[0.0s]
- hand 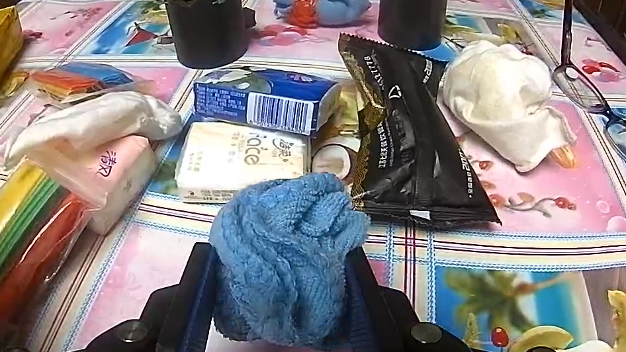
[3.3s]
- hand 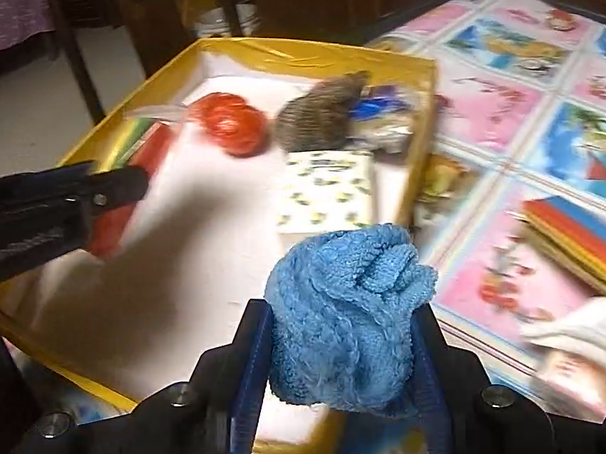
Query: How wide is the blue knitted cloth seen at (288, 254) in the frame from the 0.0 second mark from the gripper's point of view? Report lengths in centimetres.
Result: 3.6
